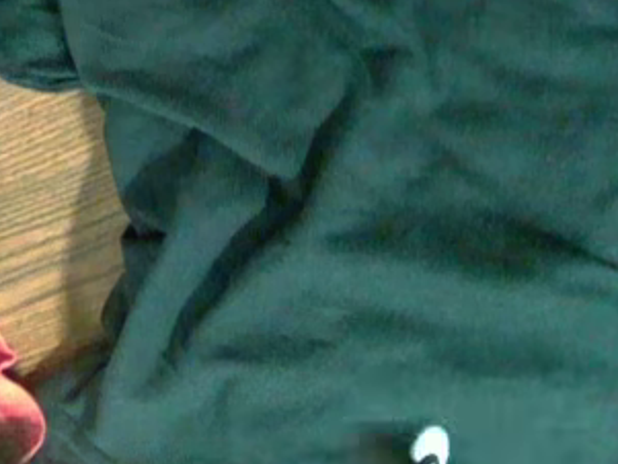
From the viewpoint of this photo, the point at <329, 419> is 0.236 meters away.
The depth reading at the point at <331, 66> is 0.225 meters.
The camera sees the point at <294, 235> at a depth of 0.232 meters.
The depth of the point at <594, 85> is 0.232 meters.
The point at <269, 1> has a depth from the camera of 0.219 meters.
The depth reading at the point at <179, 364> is 0.231 meters.
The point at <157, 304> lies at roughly 0.227 meters from the camera.
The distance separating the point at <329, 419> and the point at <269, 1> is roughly 0.143 meters.
